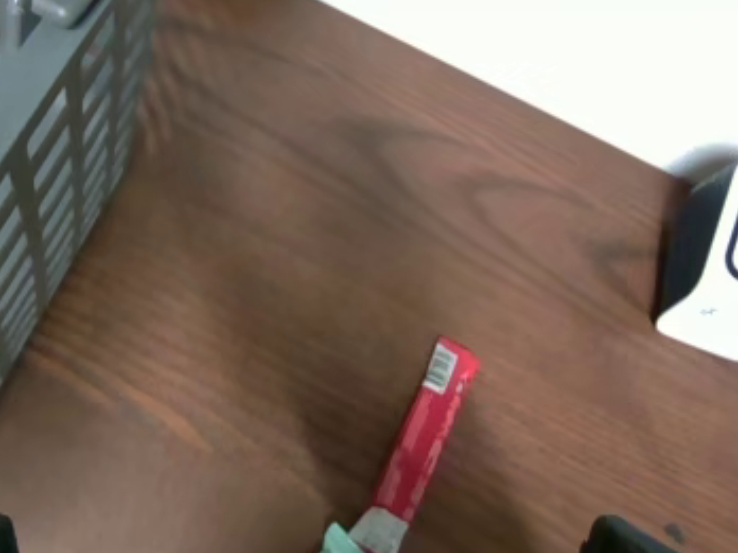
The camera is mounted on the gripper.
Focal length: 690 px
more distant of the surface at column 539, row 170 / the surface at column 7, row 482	surface at column 539, row 170
